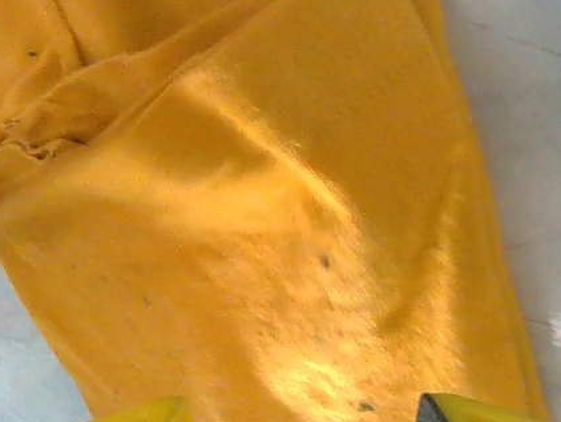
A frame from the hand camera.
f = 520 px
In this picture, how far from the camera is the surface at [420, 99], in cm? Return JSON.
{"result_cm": 10.8}

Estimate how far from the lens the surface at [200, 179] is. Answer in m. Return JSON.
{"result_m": 0.134}

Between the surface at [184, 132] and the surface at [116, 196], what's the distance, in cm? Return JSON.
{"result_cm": 3.8}

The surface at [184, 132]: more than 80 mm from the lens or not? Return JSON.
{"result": true}

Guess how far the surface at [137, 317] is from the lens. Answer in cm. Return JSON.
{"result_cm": 18.6}

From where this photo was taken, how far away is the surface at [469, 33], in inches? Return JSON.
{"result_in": 4.0}

